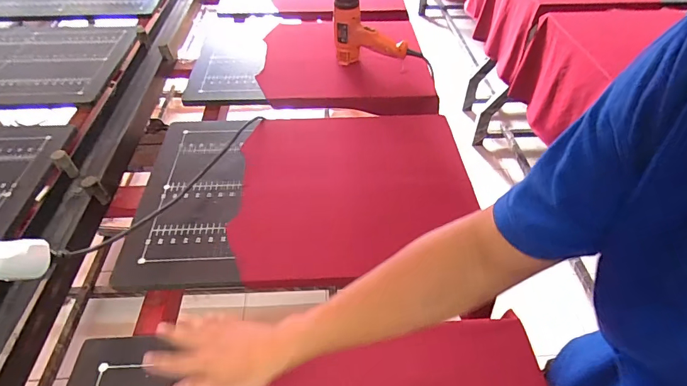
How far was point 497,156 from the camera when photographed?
2.178 m

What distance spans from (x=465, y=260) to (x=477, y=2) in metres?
1.881

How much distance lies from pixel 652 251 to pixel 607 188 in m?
0.050

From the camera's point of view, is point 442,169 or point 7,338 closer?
point 7,338

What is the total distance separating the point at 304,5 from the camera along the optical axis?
50.06 inches

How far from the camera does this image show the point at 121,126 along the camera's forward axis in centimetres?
91.0

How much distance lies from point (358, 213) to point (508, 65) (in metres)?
1.180

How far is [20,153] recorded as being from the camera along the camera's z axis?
0.817m

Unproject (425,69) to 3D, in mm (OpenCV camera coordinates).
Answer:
(207, -312, 1010)

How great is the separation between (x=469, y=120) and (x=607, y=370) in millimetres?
1931

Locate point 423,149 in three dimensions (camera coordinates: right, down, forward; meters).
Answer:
(0.167, -0.091, 0.833)

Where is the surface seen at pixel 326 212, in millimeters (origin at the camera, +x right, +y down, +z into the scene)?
(-30, 36, 720)

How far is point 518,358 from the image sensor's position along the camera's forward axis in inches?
20.71

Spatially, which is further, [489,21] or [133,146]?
[489,21]

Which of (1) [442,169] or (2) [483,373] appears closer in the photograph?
(2) [483,373]

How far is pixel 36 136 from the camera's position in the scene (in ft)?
2.760

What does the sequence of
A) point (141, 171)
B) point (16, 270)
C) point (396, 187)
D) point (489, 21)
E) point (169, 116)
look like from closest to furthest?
point (16, 270), point (396, 187), point (141, 171), point (489, 21), point (169, 116)

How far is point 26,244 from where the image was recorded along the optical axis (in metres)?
0.433

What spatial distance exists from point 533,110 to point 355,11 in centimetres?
77.1

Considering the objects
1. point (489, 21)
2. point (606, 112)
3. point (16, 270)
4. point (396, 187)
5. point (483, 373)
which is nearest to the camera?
point (606, 112)

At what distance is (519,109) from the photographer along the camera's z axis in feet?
7.670

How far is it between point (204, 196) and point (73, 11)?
1041mm

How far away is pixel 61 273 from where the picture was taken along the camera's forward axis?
22.84 inches
